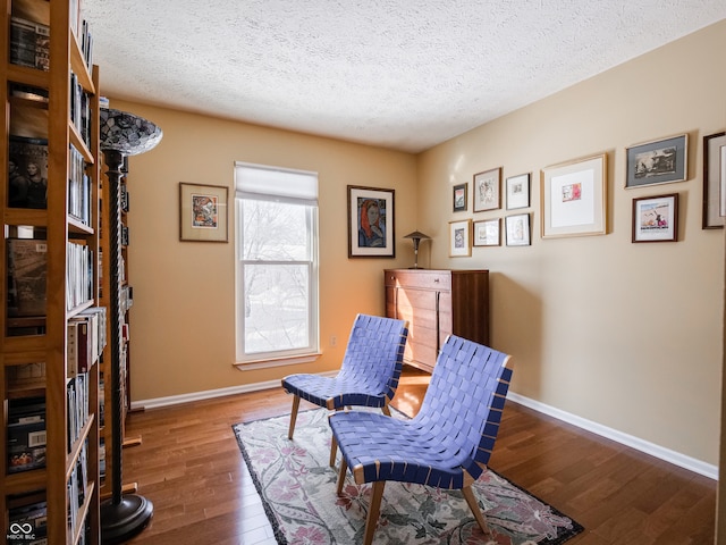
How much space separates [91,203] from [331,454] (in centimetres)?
174

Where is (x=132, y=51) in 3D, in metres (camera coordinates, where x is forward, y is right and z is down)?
(2.22, -1.47, -1.40)

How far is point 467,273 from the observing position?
309 cm

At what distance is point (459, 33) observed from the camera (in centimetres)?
204

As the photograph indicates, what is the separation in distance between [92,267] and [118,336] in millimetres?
411

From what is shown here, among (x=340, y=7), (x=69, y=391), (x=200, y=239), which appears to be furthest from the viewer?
(x=200, y=239)

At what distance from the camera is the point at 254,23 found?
1.97m

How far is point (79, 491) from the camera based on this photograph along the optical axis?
1223 mm

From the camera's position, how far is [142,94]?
278 cm

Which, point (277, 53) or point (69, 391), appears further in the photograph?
point (277, 53)

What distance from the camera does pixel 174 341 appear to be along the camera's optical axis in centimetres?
305

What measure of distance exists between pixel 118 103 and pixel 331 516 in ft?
11.0

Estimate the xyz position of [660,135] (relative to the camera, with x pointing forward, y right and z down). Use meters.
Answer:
(2.16, 1.84, -0.84)

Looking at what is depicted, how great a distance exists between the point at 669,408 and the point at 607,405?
1.19 feet

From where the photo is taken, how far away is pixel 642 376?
2.26 m

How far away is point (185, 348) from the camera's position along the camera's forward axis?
3.10 metres

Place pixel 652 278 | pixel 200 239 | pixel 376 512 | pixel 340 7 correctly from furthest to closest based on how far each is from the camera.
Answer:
pixel 200 239 → pixel 652 278 → pixel 340 7 → pixel 376 512

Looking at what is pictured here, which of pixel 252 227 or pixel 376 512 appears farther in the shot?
pixel 252 227

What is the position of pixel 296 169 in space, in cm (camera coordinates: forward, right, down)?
(354, -67, -104)

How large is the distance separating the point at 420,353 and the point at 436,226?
1.47m

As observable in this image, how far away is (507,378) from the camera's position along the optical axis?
148cm

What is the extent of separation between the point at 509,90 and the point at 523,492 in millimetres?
2726

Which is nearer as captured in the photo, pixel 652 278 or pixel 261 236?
pixel 652 278
